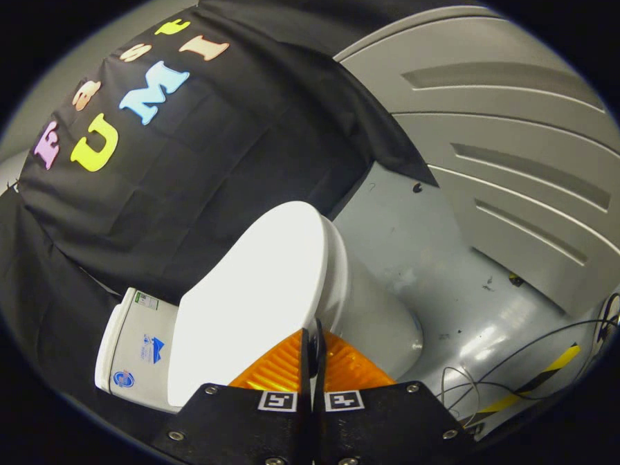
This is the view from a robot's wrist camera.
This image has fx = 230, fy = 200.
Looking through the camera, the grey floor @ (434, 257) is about 57.5 centimeters away.
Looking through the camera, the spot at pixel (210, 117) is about 87.5 centimeters away.
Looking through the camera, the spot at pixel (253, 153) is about 98.4 centimeters away.
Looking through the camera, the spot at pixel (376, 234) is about 80.5 centimeters away.
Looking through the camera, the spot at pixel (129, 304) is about 38.2 centimeters away.
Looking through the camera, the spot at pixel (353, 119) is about 98.7 centimeters away.
